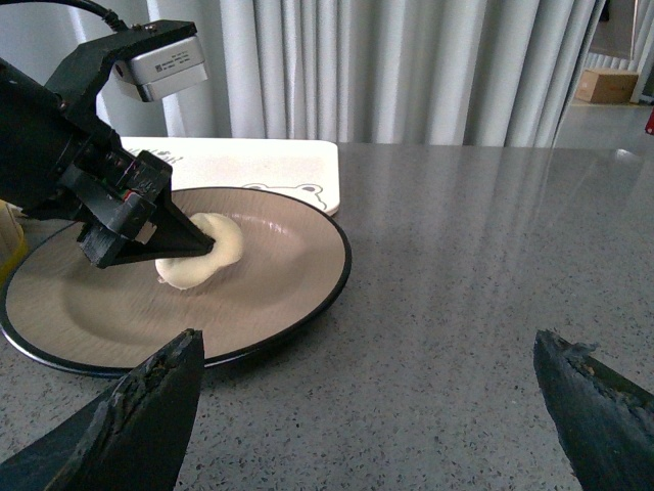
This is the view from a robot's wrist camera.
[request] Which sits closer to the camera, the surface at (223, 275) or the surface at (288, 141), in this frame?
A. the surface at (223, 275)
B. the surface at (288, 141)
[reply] A
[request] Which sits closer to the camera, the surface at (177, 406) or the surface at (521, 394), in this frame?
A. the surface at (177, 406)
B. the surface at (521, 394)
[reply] A
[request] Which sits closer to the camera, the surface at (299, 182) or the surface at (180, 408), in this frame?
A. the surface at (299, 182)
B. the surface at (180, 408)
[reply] B
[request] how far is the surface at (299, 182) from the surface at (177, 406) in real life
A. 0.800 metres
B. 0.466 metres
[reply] B
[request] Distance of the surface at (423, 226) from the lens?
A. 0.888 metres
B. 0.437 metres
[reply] B
